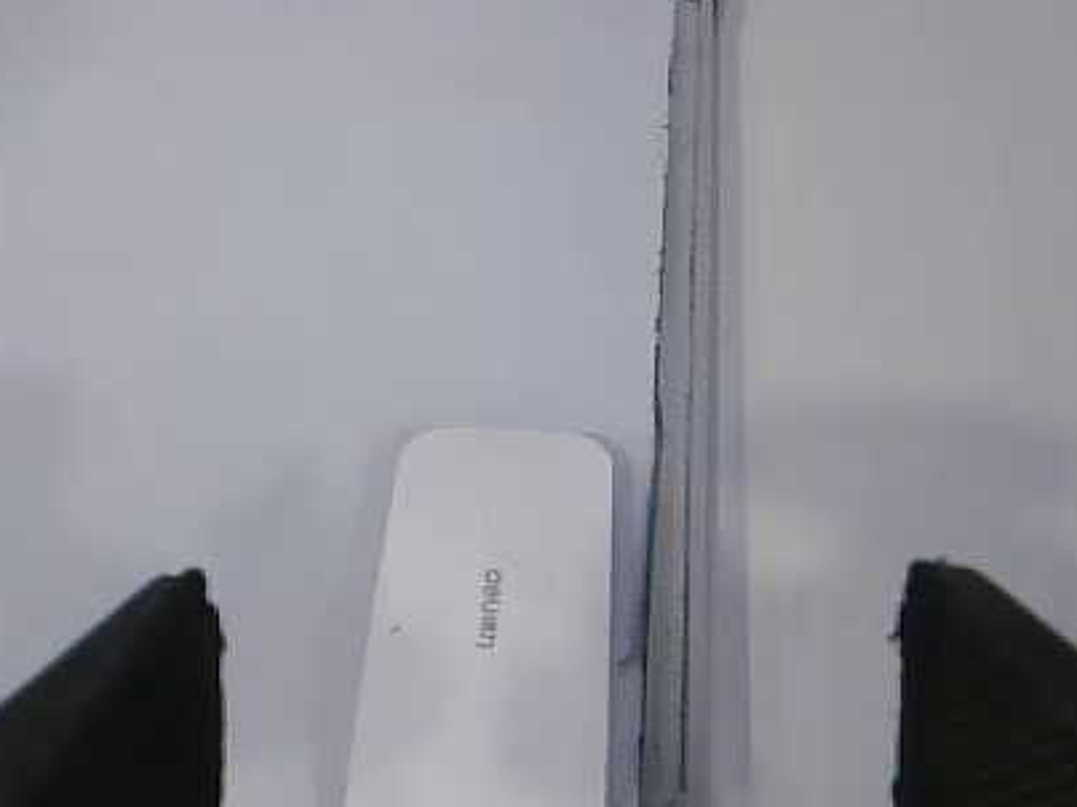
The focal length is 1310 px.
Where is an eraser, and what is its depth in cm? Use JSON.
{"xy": [487, 658], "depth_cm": 34.9}
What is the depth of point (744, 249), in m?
0.478
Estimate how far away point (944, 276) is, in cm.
47.1
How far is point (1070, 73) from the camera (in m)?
0.555
